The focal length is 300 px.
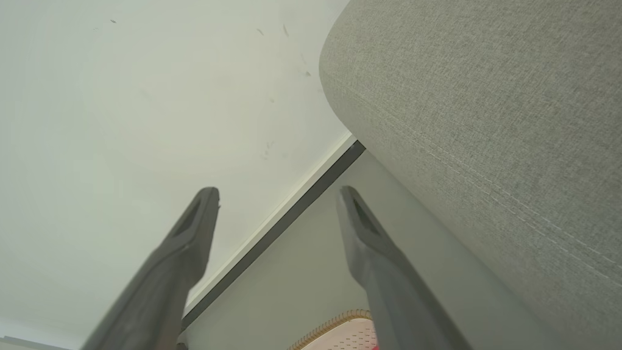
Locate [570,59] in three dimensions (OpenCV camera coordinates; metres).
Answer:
(0.139, -0.062, 0.166)

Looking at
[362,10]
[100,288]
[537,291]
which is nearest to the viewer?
[537,291]

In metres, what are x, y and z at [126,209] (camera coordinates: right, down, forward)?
(-0.436, 0.081, 0.667)

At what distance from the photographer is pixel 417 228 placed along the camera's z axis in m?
0.569

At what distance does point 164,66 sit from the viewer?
21.18 inches

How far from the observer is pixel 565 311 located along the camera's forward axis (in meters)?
0.170

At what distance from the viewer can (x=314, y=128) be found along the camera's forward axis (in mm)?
684

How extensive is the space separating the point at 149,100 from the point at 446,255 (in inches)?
24.04

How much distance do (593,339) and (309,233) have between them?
0.629 m

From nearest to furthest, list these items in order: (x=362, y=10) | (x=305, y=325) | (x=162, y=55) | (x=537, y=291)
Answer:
(x=537, y=291) → (x=362, y=10) → (x=162, y=55) → (x=305, y=325)

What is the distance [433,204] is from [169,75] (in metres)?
0.512

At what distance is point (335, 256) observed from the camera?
0.673 metres

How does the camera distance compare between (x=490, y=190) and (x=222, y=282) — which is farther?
(x=222, y=282)

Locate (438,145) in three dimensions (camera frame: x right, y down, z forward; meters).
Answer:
(0.097, -0.022, 0.235)

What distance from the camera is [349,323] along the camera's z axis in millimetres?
427

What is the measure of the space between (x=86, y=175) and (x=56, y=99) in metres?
0.169

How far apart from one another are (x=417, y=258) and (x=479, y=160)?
1.242 ft

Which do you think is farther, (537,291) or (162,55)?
(162,55)

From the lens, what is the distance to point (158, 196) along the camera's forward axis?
2.203 feet

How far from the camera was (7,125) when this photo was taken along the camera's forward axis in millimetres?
508

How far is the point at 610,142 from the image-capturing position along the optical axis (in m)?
0.142

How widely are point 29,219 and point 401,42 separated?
2.714ft

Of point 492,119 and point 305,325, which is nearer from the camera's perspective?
point 492,119
